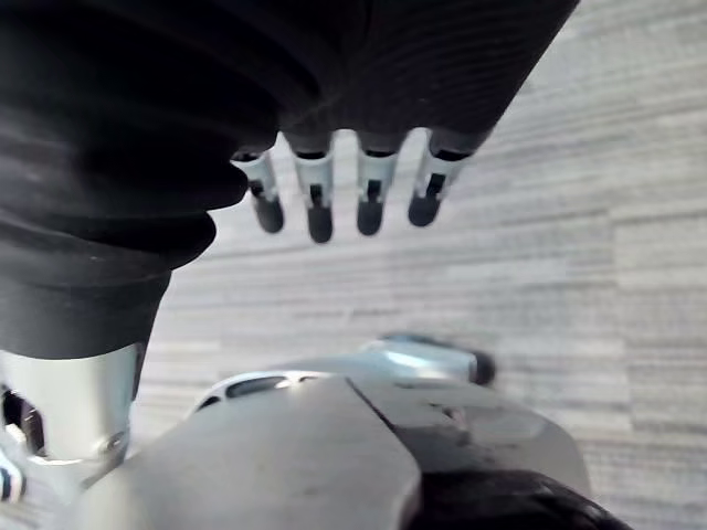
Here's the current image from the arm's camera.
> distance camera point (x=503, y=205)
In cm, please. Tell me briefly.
Close to 56.3 cm.
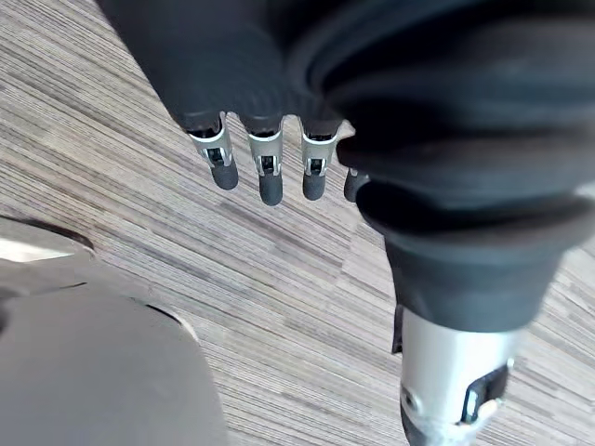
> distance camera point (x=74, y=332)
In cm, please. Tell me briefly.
Close to 17.9 cm.
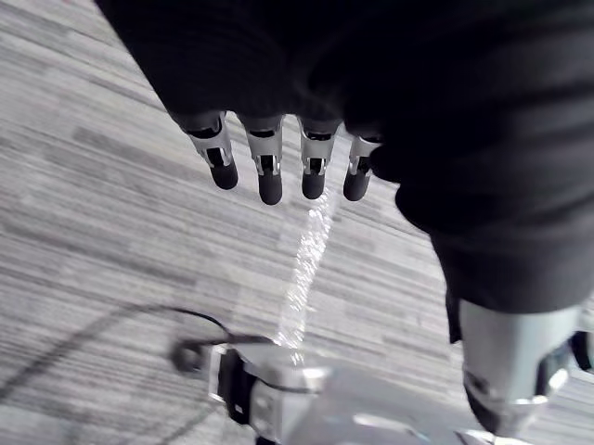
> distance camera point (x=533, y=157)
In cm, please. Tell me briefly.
Close to 5.2 cm.
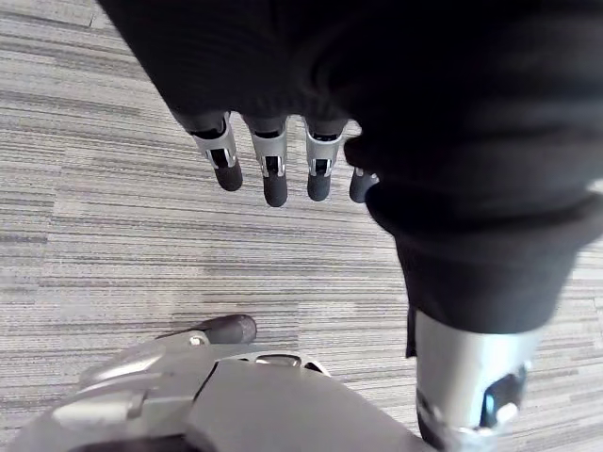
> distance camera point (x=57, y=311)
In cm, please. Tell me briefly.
Close to 48.6 cm.
